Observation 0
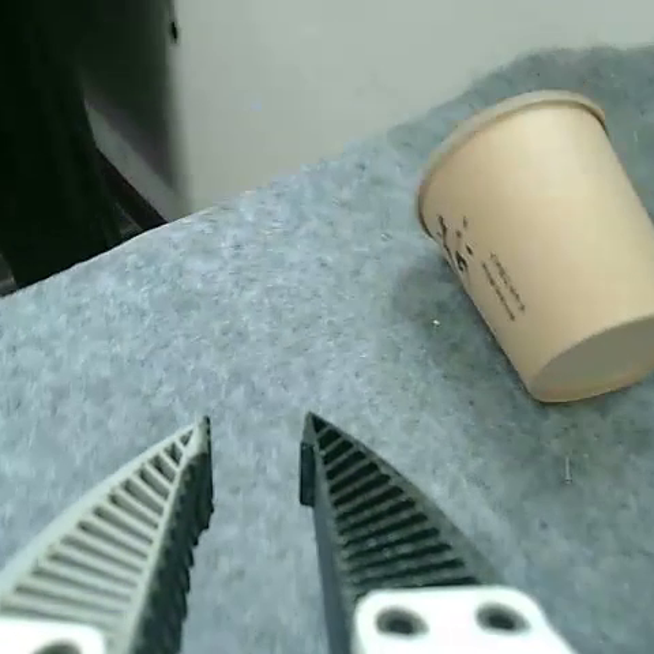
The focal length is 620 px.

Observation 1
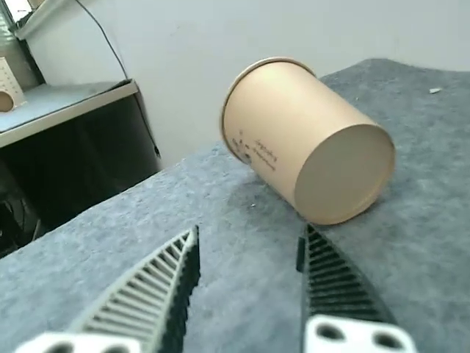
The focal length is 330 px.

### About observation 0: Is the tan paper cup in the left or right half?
right

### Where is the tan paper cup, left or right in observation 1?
right

